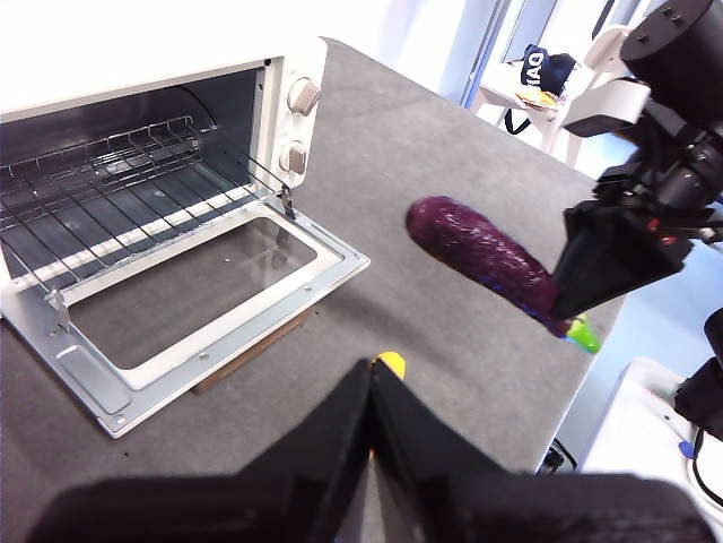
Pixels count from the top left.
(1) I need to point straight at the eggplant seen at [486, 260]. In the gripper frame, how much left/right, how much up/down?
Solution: right 80 mm / down 47 mm
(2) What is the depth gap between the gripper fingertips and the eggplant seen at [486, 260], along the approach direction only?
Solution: 234 mm
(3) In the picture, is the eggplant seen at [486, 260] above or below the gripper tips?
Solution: above
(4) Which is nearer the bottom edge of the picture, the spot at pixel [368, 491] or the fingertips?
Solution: the spot at pixel [368, 491]
